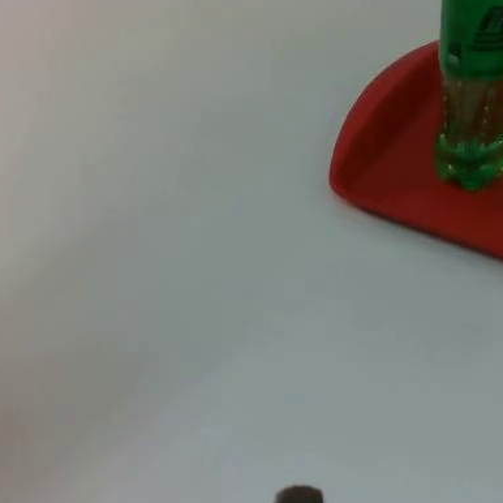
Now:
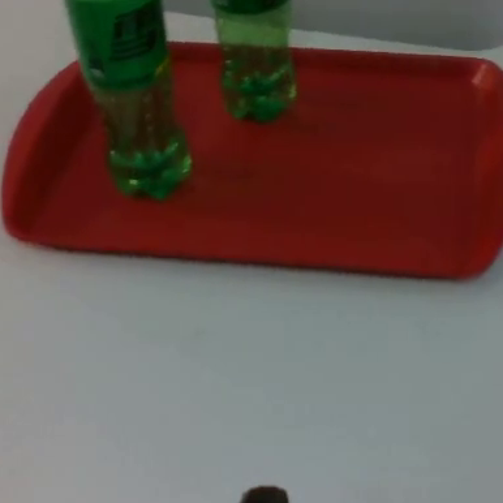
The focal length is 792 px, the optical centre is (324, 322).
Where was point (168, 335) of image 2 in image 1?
[442, 314]
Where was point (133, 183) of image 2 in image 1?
[450, 169]
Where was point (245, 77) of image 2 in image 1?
out of view
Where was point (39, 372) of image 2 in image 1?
[323, 312]
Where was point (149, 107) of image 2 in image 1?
[489, 100]
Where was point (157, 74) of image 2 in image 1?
out of view
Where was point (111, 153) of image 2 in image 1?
[441, 136]
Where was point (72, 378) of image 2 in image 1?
[348, 326]
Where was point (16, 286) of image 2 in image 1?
[323, 234]
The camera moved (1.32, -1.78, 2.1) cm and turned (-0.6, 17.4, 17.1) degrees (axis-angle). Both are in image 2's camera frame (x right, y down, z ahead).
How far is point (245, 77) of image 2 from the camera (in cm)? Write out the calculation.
Match in image 1: out of view, so can't triangulate
Depth by eye ≈ 62.0 cm
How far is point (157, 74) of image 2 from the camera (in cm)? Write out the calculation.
Match in image 1: out of view, so can't triangulate
Depth by eye ≈ 52.2 cm
